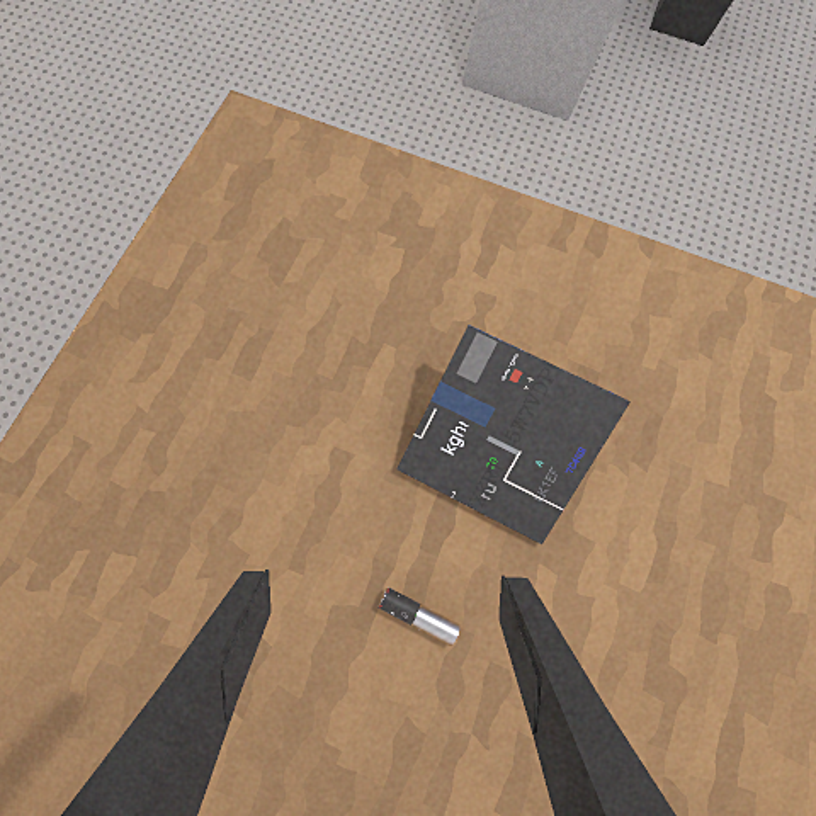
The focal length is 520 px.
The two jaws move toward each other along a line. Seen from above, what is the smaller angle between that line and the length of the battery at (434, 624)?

25 deg

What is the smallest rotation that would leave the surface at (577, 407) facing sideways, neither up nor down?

57 deg

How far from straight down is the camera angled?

18 deg

